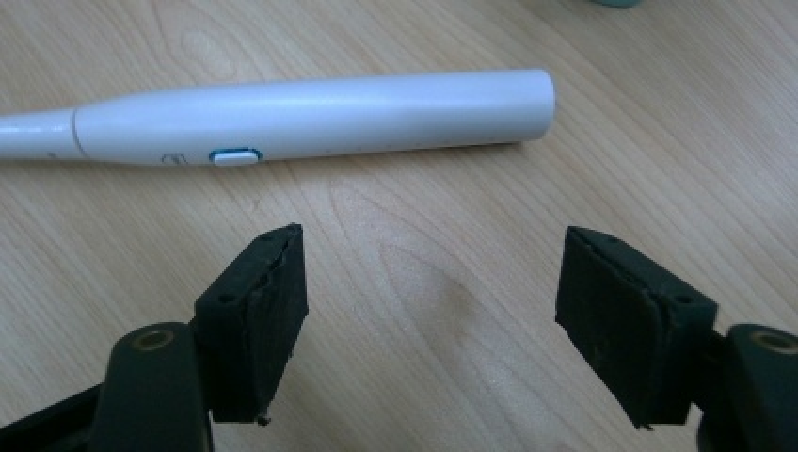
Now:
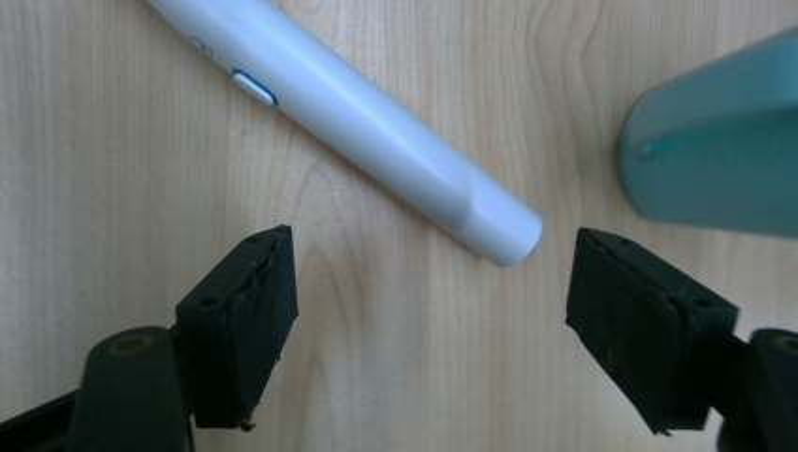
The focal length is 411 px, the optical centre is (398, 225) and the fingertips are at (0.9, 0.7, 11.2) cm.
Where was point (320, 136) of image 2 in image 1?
[315, 152]
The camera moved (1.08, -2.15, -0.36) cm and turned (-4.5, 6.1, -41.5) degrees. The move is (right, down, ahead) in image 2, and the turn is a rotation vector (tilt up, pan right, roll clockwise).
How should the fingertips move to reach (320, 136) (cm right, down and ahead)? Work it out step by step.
Match in image 1: (315, 152)
Lens distortion: small
Corrected for the turn = (315, 152) rotated by (4.5, -6.1, 41.5) degrees = (354, 65)
Shift in y = 65 − 136 = -71 px
Pixels from centre = 65 − 225 = -160 px
Depth = (focal length × move down − pixels from centre × move ahead) ÷ shift = (411 × (-2.15) − (-160) × (-0.36)) ÷ (-71) = (-883.65 − 57.6) ÷ (-71) = -941.25 ÷ (-71) = 13.3 cm
Right of the camera = (x − centre x) × depth ÷ focal length = (320 − 398) × 13.3 ÷ 411 = -2.5 cm
Down from the camera = (y − centre y) × depth ÷ focal length = (136 − 225) × 13.3 ÷ 411 = -2.9 cm
Offset = (right, down, depth) − fingertips = (-2.5, -2.9, 13.3) − (0.9, 0.7, 11.2) = (-3.4, -3.6, 2.1) cm
Between the fingers? no
